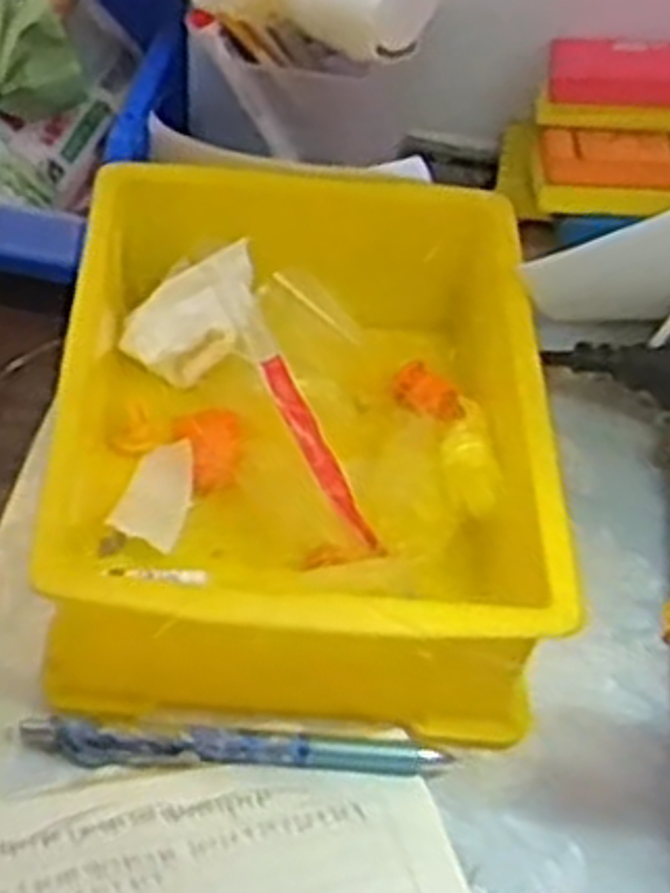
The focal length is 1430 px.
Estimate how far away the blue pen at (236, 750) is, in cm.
48.1
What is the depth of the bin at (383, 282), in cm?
54.3
